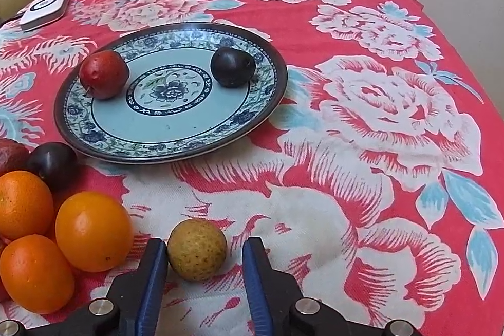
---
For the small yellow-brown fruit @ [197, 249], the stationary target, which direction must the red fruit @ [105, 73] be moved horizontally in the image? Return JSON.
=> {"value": "right"}
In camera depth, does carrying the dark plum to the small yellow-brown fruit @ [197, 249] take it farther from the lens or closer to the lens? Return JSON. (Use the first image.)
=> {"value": "closer"}
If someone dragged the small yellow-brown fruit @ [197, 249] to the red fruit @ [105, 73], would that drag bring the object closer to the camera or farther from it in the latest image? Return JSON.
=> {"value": "farther"}
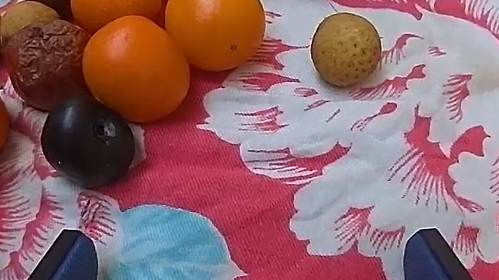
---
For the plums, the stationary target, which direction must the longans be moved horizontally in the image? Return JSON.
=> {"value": "left"}
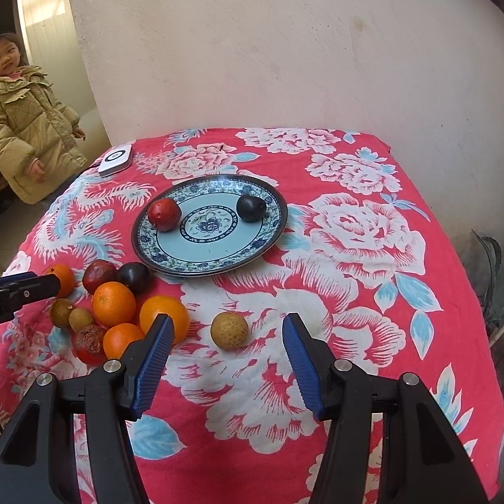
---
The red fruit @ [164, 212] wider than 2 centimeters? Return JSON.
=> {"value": true}
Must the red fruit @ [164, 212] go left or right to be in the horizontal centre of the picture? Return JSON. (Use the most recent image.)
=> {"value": "right"}
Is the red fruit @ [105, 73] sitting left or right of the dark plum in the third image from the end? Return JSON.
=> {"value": "left"}
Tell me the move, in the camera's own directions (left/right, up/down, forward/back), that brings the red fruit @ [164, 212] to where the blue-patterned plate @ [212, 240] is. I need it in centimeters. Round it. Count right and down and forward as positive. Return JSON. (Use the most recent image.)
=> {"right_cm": 4, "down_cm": 3, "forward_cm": 0}
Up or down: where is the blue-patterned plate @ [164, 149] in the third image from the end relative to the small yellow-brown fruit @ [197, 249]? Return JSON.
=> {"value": "up"}
